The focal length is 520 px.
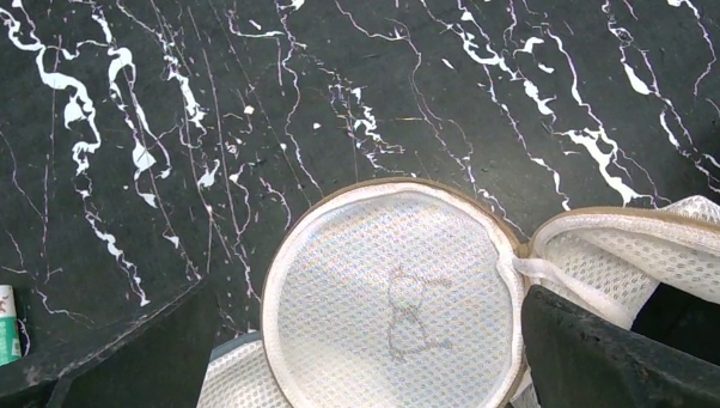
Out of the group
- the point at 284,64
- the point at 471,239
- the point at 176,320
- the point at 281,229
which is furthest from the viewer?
the point at 284,64

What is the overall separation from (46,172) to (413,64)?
26.5 cm

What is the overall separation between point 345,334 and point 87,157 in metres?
0.22

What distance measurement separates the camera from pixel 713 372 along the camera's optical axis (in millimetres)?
81

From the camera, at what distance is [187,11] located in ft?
1.25

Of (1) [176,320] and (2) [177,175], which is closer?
(1) [176,320]

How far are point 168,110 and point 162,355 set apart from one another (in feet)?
0.94

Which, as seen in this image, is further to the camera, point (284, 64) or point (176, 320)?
point (284, 64)

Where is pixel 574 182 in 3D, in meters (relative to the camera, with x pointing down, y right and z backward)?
(-0.014, 0.146, -0.347)

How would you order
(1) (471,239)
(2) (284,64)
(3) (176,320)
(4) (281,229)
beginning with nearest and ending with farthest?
(3) (176,320) < (1) (471,239) < (4) (281,229) < (2) (284,64)

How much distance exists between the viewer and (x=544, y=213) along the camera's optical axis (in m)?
0.34

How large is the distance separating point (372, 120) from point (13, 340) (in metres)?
0.27

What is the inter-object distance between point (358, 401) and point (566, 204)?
0.615 feet

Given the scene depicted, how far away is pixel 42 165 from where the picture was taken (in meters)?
0.36

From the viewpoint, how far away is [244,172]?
0.36 m

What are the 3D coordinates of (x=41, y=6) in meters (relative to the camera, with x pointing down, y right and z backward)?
(-0.144, -0.232, -0.387)

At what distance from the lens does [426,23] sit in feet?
1.23

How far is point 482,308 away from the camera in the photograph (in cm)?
30.1

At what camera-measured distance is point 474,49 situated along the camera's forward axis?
0.37 m

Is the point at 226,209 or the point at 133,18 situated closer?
the point at 226,209

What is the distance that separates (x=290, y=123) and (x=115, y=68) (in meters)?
0.13

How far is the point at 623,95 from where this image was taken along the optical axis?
0.36 meters

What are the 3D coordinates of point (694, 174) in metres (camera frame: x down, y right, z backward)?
(-0.020, 0.228, -0.345)
